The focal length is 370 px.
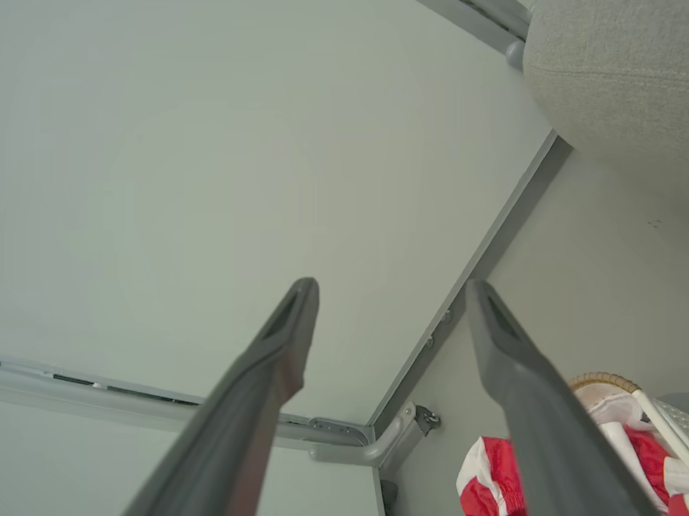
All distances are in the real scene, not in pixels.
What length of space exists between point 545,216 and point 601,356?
30.9 centimetres

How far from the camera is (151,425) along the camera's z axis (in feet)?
2.671

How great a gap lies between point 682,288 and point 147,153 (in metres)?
0.838

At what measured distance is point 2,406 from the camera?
0.739m

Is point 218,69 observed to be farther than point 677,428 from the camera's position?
Yes

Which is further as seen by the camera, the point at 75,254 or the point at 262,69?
the point at 75,254

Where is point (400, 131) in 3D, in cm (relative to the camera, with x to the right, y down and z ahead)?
(10.2, -22.9, 66.4)

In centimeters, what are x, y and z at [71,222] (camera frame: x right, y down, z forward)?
(-49.6, -6.5, 71.1)

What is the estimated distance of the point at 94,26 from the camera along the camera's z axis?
0.573 m

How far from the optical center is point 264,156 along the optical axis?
67.9 centimetres

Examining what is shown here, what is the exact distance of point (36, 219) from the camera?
704mm

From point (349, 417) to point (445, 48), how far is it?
899mm

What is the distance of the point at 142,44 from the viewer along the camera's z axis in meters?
0.590

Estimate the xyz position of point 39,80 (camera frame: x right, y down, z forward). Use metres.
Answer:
(-0.473, -0.277, 0.599)

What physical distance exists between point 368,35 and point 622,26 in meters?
0.440

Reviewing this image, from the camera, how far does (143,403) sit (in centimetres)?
84.6

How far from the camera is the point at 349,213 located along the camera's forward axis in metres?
0.736

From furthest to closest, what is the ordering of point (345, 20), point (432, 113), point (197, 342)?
point (197, 342)
point (432, 113)
point (345, 20)

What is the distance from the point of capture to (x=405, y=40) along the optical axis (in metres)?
0.598

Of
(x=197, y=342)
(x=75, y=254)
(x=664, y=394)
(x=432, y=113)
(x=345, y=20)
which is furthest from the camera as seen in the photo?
(x=197, y=342)

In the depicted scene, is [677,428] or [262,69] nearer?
[677,428]

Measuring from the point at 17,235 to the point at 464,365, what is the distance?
92.7cm
